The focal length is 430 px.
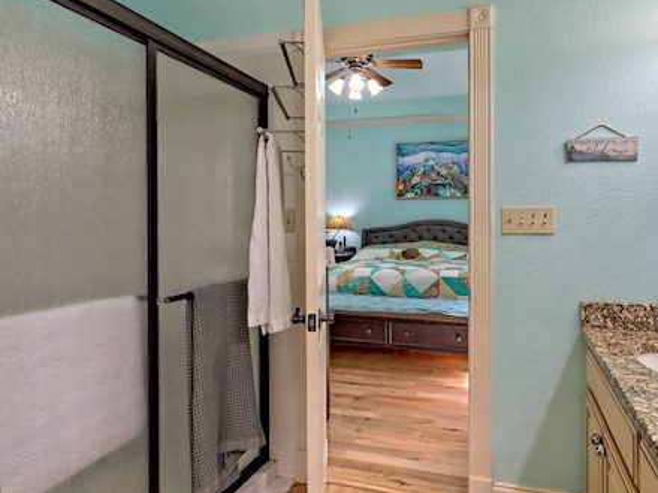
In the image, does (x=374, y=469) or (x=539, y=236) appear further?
(x=374, y=469)

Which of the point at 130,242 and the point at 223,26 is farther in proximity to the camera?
the point at 223,26

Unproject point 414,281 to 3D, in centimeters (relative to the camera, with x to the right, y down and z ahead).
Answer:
(77, 30, 368)

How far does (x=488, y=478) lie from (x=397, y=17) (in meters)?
2.06

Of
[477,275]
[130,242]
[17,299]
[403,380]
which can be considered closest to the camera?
[17,299]

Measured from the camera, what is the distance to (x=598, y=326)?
1.61 m

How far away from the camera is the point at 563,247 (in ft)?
5.46

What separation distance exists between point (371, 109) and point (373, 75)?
2.35 m

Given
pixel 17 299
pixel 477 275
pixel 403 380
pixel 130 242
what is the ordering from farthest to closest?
pixel 403 380 > pixel 477 275 > pixel 130 242 > pixel 17 299

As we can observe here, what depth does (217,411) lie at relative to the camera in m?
1.83

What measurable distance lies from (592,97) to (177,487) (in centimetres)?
218

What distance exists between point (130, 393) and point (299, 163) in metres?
1.17

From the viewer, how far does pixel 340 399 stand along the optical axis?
3.02 metres

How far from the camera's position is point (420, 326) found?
3362mm

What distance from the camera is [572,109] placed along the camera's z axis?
1616mm

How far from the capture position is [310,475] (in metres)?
1.38

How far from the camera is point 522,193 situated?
67.1 inches

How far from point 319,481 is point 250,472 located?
741mm

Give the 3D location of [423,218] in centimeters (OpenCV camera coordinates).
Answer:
(131, -38, 566)

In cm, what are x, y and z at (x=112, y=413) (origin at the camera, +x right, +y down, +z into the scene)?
(-65, 51, 142)

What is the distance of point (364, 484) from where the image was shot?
6.80ft

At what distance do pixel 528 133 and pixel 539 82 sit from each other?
8.4 inches

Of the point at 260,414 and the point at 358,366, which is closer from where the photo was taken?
the point at 260,414
